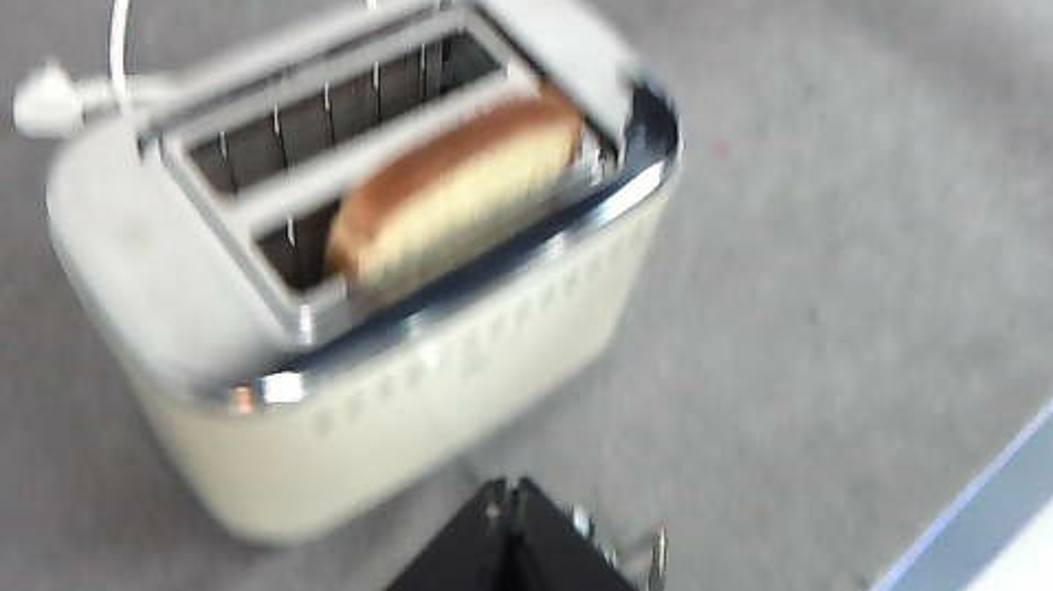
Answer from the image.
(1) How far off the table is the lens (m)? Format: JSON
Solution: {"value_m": 0.501}
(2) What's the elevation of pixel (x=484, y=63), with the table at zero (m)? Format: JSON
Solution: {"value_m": 0.170}
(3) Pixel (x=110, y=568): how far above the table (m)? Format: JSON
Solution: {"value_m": 0.000}
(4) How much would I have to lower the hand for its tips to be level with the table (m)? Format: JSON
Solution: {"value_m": 0.380}
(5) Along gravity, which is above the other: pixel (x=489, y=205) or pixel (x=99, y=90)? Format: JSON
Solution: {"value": "pixel (x=489, y=205)"}
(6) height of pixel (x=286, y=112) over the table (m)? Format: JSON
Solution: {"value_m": 0.169}
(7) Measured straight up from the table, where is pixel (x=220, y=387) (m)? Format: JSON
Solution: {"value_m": 0.182}
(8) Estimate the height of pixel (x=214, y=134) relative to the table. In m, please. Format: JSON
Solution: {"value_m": 0.178}
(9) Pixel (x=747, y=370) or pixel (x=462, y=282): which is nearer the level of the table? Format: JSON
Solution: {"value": "pixel (x=747, y=370)"}
